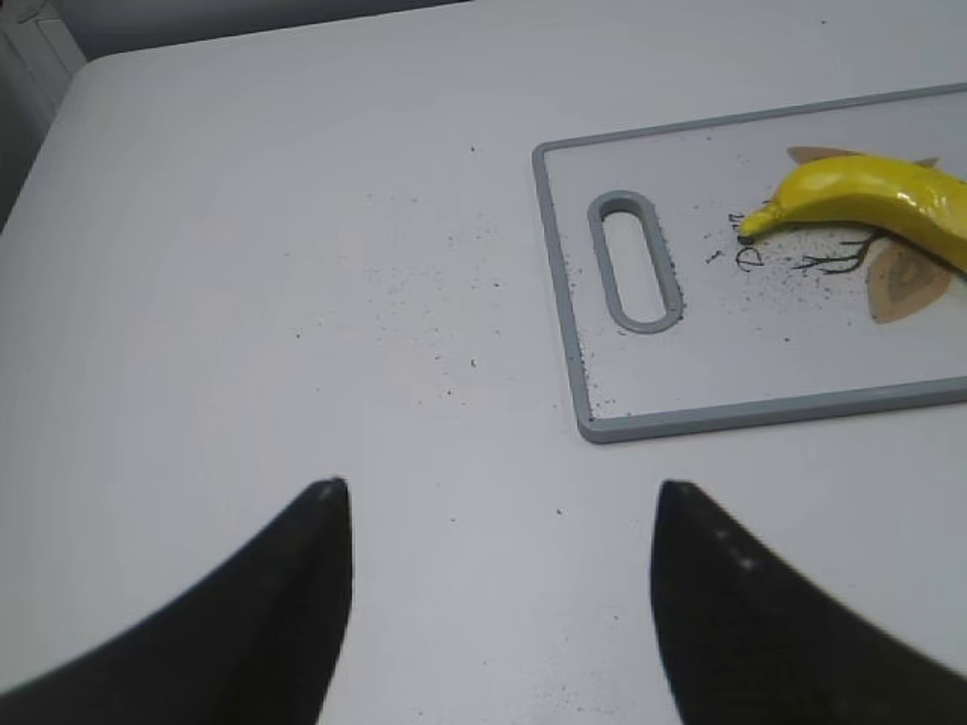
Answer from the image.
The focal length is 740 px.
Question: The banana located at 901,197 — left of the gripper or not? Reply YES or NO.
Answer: NO

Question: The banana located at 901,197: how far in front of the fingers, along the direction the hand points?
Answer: Roughly 30.0 cm.

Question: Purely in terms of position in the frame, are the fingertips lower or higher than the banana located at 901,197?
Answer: Lower.

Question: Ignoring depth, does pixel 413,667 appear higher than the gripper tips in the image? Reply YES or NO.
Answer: NO.

